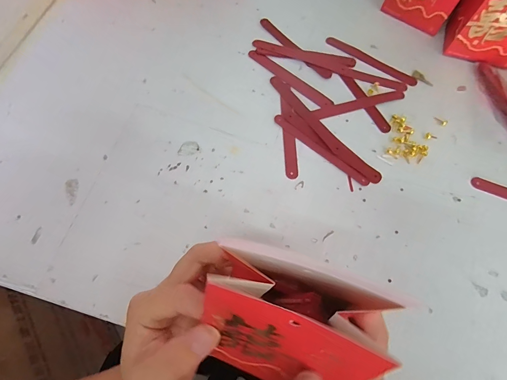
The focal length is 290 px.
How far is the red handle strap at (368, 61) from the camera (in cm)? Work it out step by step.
Opposite edges: (327, 38), (416, 84)
Real span ≈ 13.4 cm
Span in pixels = √((416 - 327)² + (84 - 38)²) = 100 px
Depth = focal length · real span / span in pixels = 290 · 13.4 / 100 = 38.9 cm
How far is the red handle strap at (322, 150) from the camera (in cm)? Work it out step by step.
Opposite edges: (274, 117), (367, 185)
Real span ≈ 13.3 cm
Span in pixels = √((367 - 274)² + (185 - 117)²) = 115 px
Depth = focal length · real span / span in pixels = 290 · 13.3 / 115 = 33.5 cm
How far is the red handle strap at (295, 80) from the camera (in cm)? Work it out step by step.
Opposite edges: (249, 51), (328, 105)
Real span ≈ 12.2 cm
Span in pixels = √((328 - 249)² + (105 - 51)²) = 96 px
Depth = focal length · real span / span in pixels = 290 · 12.2 / 96 = 36.9 cm
